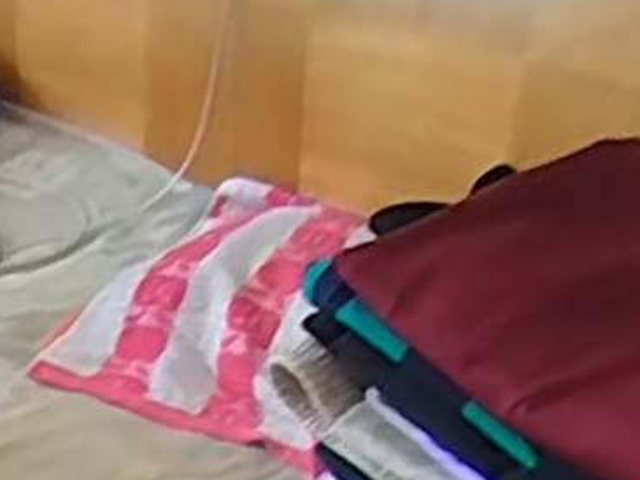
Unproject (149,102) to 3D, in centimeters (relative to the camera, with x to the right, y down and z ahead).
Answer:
(-19.7, -15.8, 154.7)

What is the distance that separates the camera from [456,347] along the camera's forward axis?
653 mm

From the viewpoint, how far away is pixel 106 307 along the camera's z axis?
48.77 inches

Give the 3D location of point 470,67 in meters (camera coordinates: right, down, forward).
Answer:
(0.134, -0.156, 1.271)

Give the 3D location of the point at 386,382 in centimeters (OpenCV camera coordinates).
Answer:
(3.4, 7.4, 69.9)

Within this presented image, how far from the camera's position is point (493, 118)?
4.200 ft

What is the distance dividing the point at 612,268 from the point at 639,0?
1.644 ft

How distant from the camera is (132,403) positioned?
1.138m

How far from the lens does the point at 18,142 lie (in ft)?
5.429

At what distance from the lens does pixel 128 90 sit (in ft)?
5.137

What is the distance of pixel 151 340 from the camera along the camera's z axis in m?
1.215

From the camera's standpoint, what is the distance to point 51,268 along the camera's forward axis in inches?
54.24

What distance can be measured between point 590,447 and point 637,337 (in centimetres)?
6.8

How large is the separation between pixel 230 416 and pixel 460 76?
39.3 centimetres

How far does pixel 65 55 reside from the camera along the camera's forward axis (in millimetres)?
1623

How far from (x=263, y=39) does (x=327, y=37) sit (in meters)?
0.081
